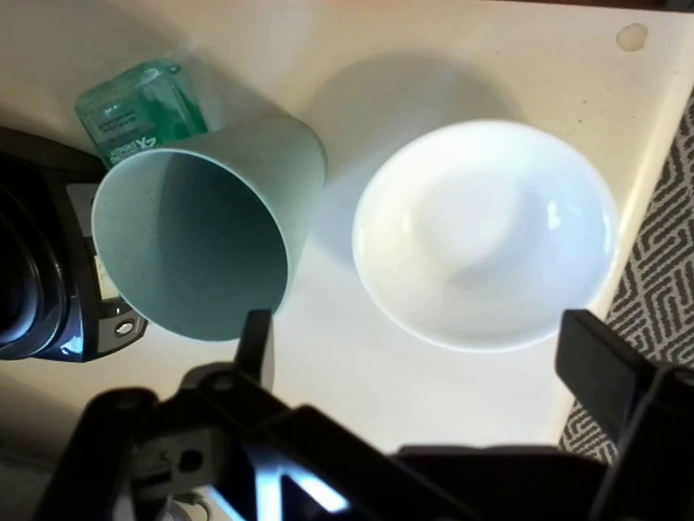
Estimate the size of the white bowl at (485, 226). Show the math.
Physical span ≈ 13.3 cm
Edge pixels: (353, 236), (616, 236)
Span in pixels = 616 - 353 = 263 px
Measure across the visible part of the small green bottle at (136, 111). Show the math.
Physical span ≈ 6.3 cm
Edge pixels: (87, 131), (192, 90)
Span in pixels = sqrt((192 - 87)^2 + (131 - 90)^2) = 113 px
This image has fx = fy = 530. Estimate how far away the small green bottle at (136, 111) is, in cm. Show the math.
Depth = focal length * physical span / span in pixels = 530 * 6.3 / 113 = 29.5 cm
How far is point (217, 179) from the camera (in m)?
0.304
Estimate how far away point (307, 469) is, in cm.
8.3
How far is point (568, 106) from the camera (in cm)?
27.2
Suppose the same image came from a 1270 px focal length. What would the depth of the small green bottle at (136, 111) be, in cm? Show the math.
Depth = focal length * physical span / span in pixels = 1270 * 6.3 / 113 = 70.8 cm
